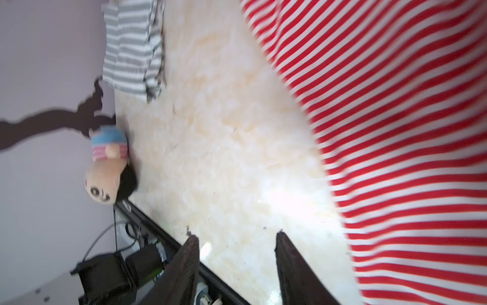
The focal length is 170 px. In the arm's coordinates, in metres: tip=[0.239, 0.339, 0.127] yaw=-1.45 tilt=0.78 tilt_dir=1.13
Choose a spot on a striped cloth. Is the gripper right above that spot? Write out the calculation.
Striped cloth: pixel (381, 67)
Spot straight below the gripper: (303, 188)
Offset right in the image ≈ 0.058 m
Offset up in the image ≈ 0.105 m
Image right, in the arm's axes = (cos(yaw), sin(yaw)) = (cos(-1.45), sin(-1.45)) = (0.121, -0.993)
Image up, in the arm's axes = (-sin(yaw), cos(yaw)) = (0.993, 0.121)
Move = offset right * image right + offset up * image up = 0.058 * (0.121, -0.993) + 0.105 * (0.993, 0.121) = (0.111, -0.045) m
Goal = tip + move = (0.239, 0.339) + (0.111, -0.045) = (0.350, 0.294) m
Length of the move = sqrt(0.111^2 + (-0.045)^2) = 0.120 m
Lined up (within 0.02 m)? 0.120 >= 0.02, so no
